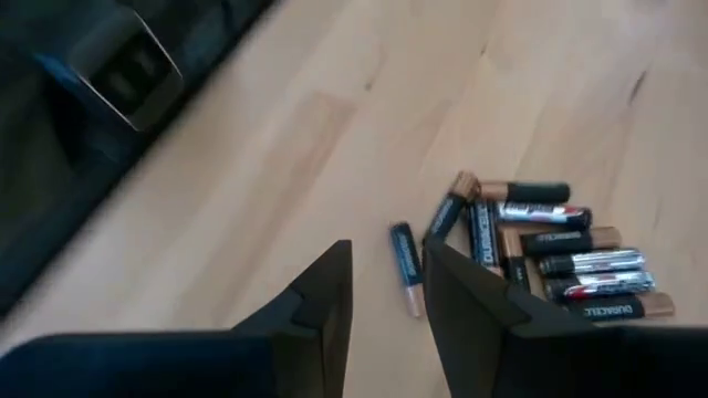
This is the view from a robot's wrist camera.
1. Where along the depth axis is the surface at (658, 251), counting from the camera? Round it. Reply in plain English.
The range from the camera to the surface at (658, 251) is 17 cm.
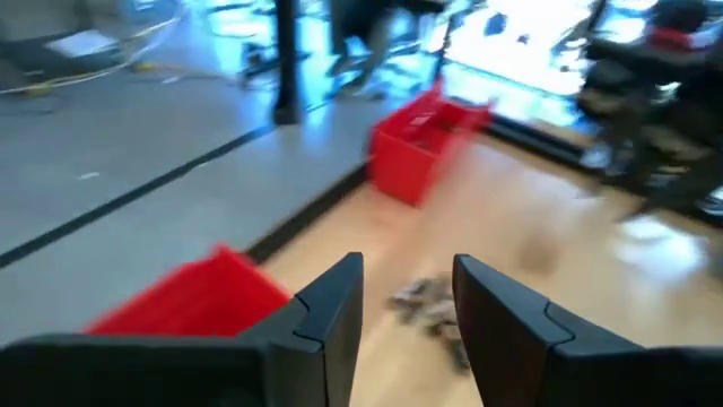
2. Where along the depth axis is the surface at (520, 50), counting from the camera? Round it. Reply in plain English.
The range from the camera to the surface at (520, 50) is 268 cm.
